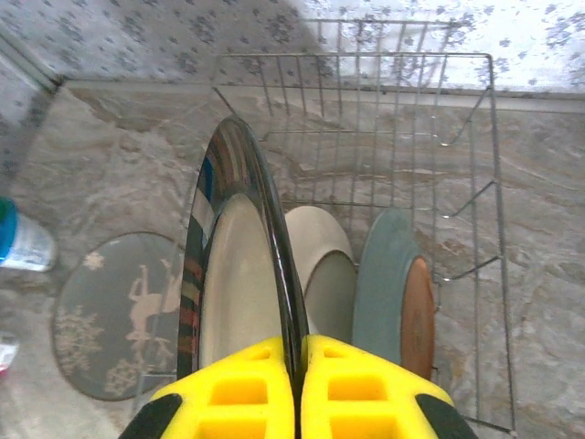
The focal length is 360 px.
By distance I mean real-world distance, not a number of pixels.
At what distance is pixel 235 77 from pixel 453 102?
0.347m

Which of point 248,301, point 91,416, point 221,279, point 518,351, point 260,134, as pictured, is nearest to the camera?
point 248,301

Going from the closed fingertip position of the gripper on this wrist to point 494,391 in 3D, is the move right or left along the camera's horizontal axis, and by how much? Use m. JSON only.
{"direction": "right", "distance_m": 0.217}

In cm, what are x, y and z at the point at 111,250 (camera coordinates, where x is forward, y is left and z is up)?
(50.4, 25.9, -4.3)

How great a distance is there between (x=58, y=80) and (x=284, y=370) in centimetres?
82.1

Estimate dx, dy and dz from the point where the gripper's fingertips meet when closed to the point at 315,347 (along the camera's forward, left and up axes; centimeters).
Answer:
(-1.1, -0.4, 0.6)

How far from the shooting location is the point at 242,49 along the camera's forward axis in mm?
537

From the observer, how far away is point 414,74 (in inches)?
20.44

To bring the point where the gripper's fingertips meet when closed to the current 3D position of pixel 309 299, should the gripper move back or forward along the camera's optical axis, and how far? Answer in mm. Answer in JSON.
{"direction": "forward", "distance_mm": 198}

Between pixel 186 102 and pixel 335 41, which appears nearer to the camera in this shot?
pixel 335 41

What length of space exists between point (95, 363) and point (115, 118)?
0.399 metres

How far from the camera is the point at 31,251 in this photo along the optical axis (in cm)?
48.5

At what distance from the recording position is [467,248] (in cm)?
44.2

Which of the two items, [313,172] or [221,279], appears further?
[313,172]

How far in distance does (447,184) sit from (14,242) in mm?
568

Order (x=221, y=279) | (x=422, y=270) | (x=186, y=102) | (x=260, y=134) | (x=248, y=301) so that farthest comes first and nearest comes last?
1. (x=186, y=102)
2. (x=260, y=134)
3. (x=422, y=270)
4. (x=221, y=279)
5. (x=248, y=301)

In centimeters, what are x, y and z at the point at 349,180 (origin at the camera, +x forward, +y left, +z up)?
(50.1, -7.8, 5.5)

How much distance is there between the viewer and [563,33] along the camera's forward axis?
1.378ft

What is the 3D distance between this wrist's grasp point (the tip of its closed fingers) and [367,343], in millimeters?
154

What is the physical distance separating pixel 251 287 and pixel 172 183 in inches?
15.97

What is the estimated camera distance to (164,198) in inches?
21.30

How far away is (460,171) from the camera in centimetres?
47.9

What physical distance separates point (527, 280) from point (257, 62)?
0.480 meters

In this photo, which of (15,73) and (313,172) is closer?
(313,172)

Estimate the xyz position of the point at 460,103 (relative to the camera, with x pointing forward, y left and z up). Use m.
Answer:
(0.516, -0.242, 0.169)

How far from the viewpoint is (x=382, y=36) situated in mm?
470

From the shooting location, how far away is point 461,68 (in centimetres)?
49.3
